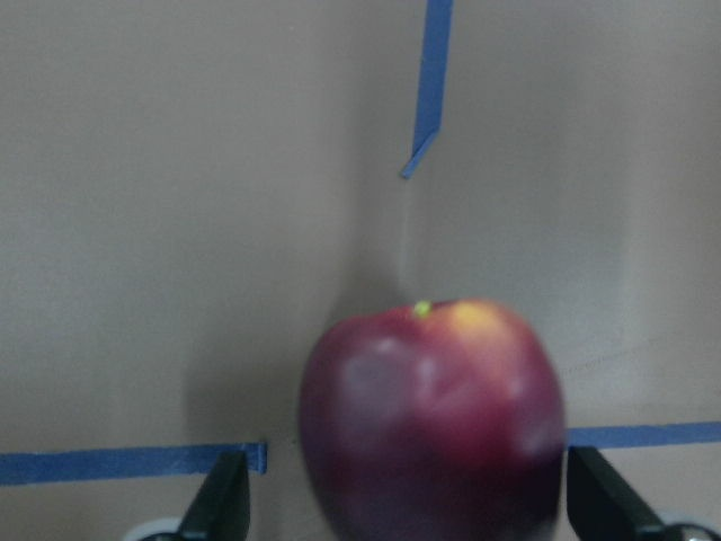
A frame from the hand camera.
<question>How far is the maroon apple @ (434, 422) from me, looking through this camera? Give it in centimeters.</question>
<answer>15.4 centimetres</answer>
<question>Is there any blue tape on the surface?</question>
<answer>Yes, there's blue tape on it.</answer>
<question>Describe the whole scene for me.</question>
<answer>A shiny, dark red round fruit, likely a plum or apple, sits between two dark gripper fingers at the bottom of the view. The surface behind it is plain grayish-beige with strips of blue tape on it. The image is a bit dim and blurry.</answer>
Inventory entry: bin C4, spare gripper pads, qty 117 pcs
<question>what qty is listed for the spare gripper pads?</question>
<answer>The listed quantity is 117 pcs.</answer>
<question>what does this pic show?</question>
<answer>A glossy dark red fruit between dark gripper fingers, over a grayish surface marked with blue tape.</answer>
